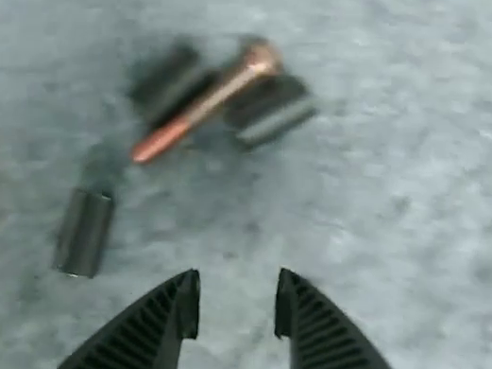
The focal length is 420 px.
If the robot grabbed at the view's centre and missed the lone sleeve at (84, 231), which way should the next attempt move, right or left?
left
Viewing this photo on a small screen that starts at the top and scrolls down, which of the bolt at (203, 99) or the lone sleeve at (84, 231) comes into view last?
the lone sleeve
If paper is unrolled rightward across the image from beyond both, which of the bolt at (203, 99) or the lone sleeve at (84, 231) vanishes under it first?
the lone sleeve
